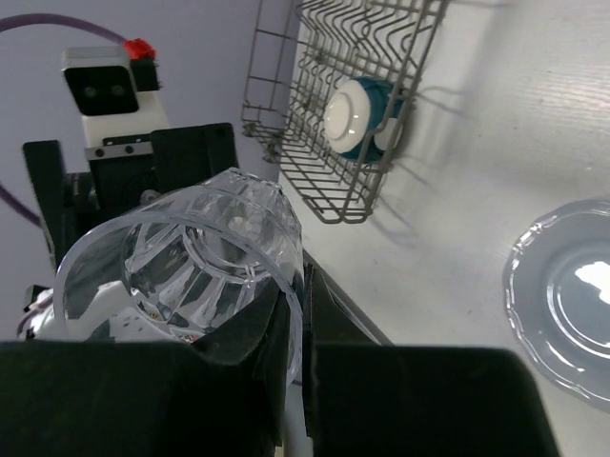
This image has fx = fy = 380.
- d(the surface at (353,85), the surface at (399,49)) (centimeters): 8.3
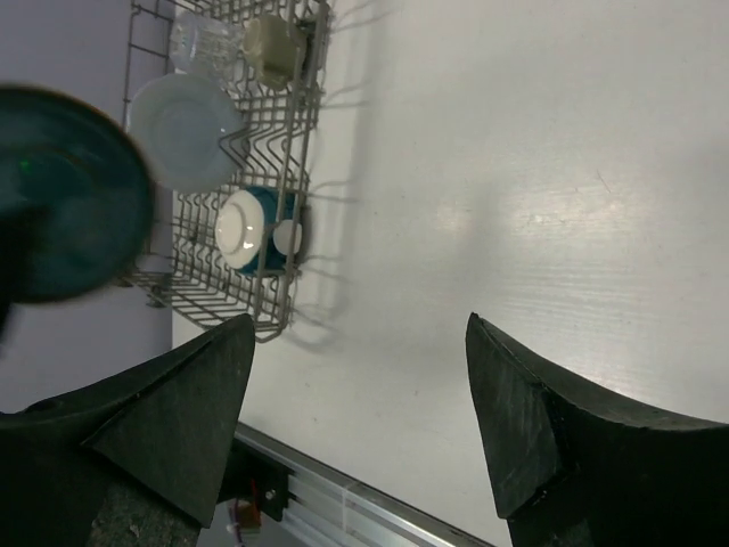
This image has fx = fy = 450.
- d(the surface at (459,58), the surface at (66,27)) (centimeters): 67.8
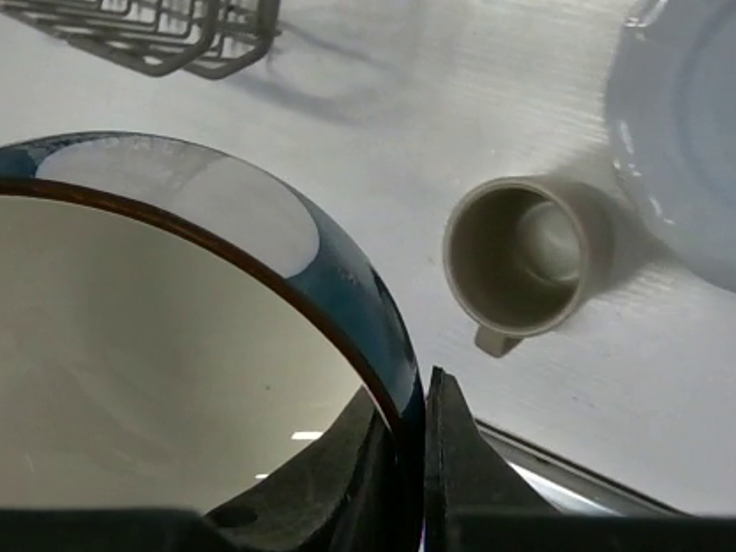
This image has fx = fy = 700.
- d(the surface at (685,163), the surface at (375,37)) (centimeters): 17.4
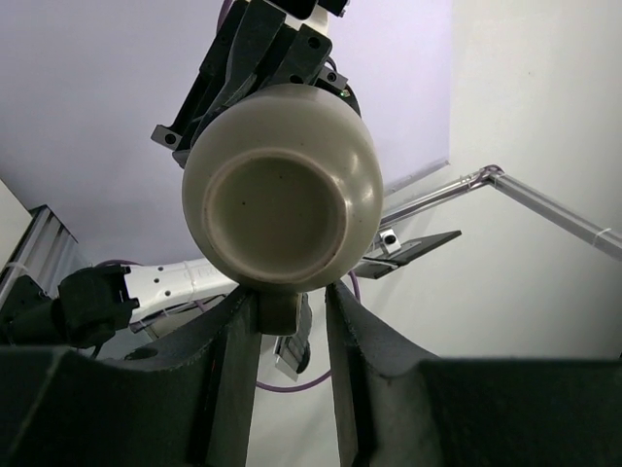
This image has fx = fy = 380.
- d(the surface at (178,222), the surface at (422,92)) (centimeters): 59.6
